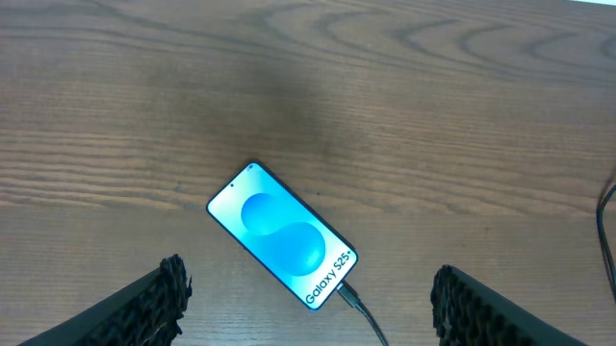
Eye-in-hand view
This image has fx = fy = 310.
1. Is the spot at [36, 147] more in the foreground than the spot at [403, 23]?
Yes
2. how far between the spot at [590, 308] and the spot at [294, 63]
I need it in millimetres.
In the real scene, the spot at [590, 308] and the spot at [294, 63] are separated by 455 millimeters, point to point.
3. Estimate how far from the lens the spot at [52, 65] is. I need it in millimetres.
In this image, the depth of the spot at [52, 65] is roughly 353 millimeters.
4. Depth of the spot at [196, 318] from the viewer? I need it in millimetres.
The camera's distance to the spot at [196, 318] comes out to 300 millimeters.
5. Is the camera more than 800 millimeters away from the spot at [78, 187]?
No
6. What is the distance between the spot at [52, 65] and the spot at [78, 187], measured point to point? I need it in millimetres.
The spot at [52, 65] and the spot at [78, 187] are 152 millimeters apart.
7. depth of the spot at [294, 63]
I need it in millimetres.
The camera's distance to the spot at [294, 63] comes out to 397 millimeters.
